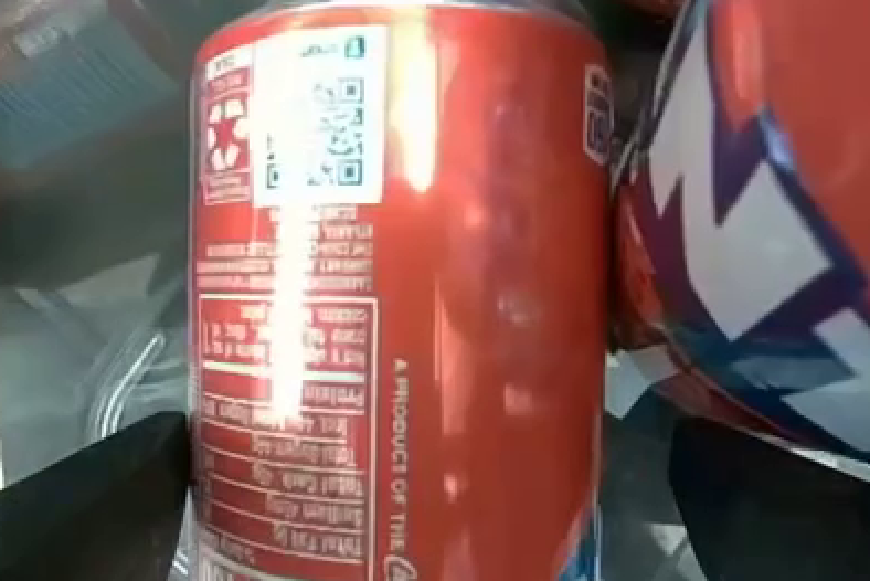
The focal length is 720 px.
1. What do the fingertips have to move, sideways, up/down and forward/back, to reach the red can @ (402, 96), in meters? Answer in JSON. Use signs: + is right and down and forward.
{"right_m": -0.006, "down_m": -0.051, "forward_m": -0.011}
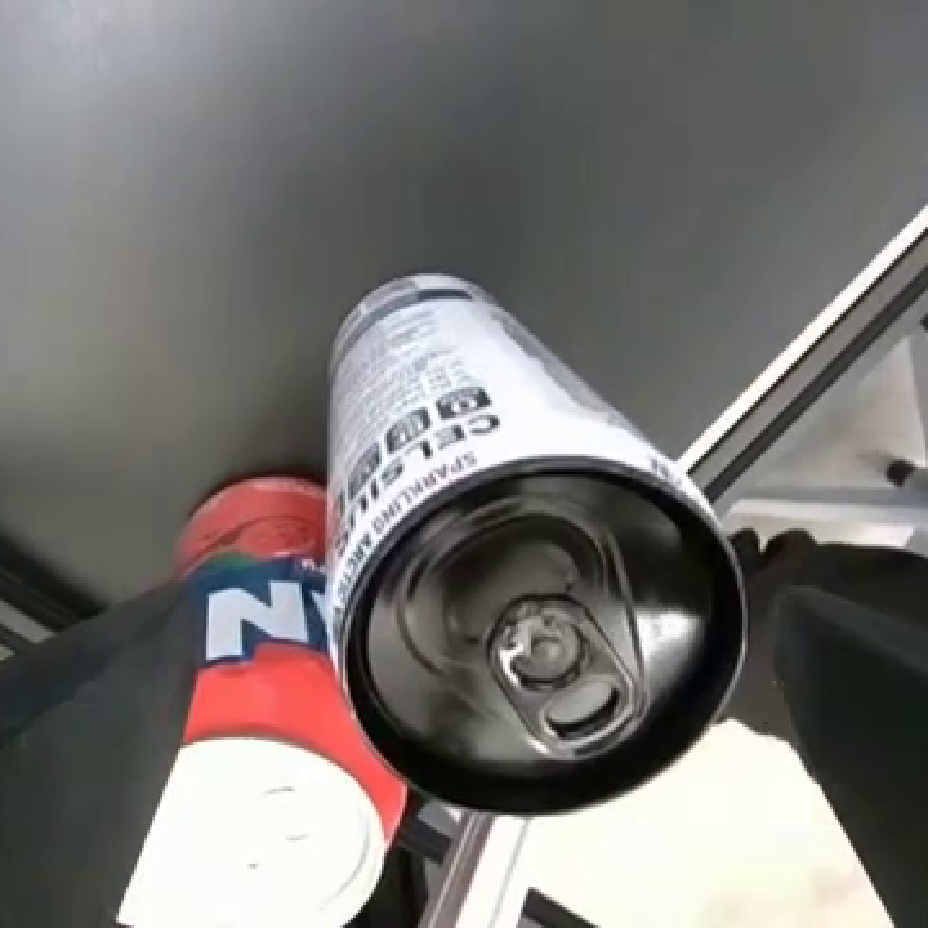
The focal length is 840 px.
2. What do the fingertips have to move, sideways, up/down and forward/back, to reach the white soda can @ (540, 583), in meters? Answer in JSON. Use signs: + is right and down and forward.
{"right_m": 0.008, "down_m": -0.002, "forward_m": 0.007}
